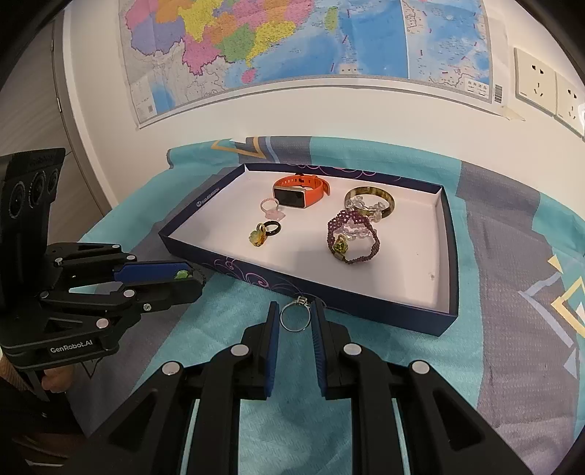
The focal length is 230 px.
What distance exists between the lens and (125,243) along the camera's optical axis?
28.3 centimetres

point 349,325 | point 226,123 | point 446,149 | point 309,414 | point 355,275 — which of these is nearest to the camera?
point 309,414

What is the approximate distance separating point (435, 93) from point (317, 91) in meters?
0.189

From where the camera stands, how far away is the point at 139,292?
0.363 ft

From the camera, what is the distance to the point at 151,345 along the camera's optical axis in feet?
0.529

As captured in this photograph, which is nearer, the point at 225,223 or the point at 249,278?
the point at 249,278

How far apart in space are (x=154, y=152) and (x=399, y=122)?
71.5cm

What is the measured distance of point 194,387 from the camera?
0.207ft

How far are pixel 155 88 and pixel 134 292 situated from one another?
639mm

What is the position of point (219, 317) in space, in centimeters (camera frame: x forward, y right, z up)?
(17.9, -6.3, -5.5)

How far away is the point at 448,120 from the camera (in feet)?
0.760

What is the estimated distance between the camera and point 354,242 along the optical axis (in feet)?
0.720

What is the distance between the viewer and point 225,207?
0.979ft

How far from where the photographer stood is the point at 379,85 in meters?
0.248

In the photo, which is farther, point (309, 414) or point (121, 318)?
point (309, 414)

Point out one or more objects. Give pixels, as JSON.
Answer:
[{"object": "thin silver wire ring", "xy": [295, 317]}]

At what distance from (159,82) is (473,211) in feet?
2.409

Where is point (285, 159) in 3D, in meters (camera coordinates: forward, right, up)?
(0.396, -0.017, 0.174)
